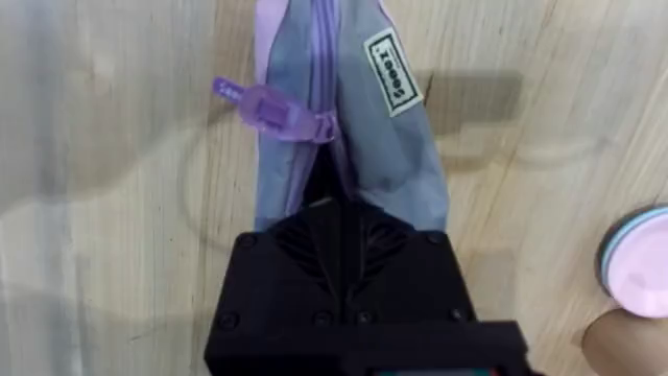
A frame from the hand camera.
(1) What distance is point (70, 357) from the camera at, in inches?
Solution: 12.3 in
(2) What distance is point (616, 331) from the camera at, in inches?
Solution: 10.8 in
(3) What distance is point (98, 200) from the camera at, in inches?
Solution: 10.6 in
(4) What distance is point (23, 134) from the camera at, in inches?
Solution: 10.1 in
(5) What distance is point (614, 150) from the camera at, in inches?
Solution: 9.9 in
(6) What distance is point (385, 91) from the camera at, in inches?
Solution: 7.5 in
